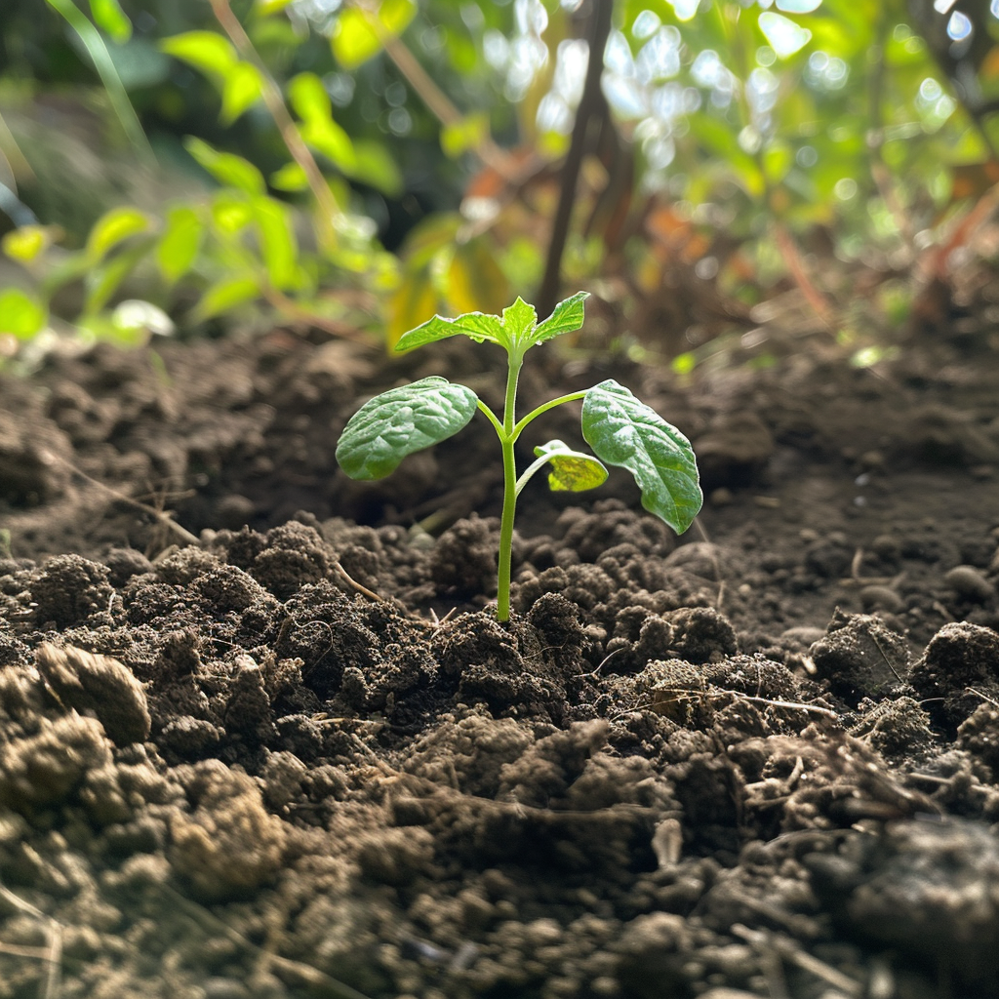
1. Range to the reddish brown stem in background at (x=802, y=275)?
71.4 cm.
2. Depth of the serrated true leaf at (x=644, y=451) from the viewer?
39.0 cm.
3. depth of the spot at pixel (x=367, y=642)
42.7 cm.
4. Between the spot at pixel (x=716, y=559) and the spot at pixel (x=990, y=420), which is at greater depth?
The spot at pixel (x=990, y=420).
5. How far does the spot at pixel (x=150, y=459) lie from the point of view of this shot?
58.8 cm.
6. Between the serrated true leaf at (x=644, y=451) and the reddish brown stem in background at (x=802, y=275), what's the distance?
36.5 cm.
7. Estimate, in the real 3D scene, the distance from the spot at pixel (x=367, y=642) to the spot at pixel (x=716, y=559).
15.2 cm.
